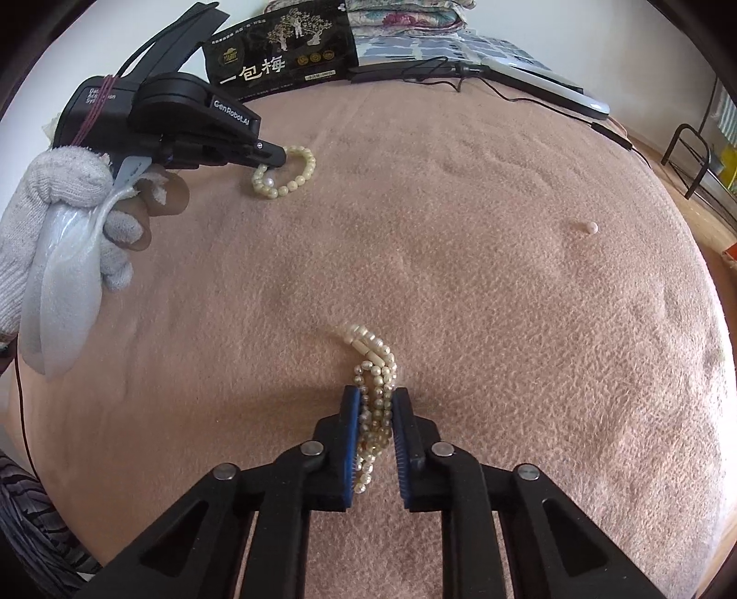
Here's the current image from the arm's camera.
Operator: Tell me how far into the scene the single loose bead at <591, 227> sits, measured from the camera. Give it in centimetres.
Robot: Its depth is about 14.8 centimetres.
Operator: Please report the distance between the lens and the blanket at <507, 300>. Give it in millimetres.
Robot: It's about 135 millimetres away.
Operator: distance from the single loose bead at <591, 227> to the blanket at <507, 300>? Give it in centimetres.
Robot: Approximately 10.3 centimetres.
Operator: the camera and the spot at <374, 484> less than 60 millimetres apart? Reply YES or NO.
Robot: NO
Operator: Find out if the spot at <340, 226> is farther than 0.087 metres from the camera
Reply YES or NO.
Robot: YES
